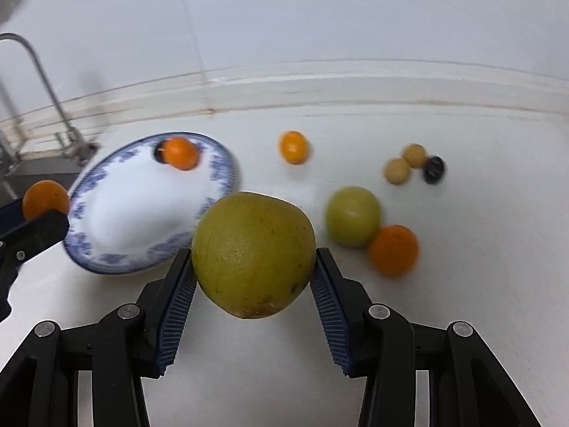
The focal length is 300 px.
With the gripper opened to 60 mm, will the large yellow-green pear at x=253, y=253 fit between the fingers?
yep
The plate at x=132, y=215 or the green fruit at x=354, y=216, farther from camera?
the plate
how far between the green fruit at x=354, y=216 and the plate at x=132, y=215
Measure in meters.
about 0.226 m
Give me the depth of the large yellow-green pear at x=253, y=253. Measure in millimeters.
about 92 mm
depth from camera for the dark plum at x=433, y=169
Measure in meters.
about 0.254 m
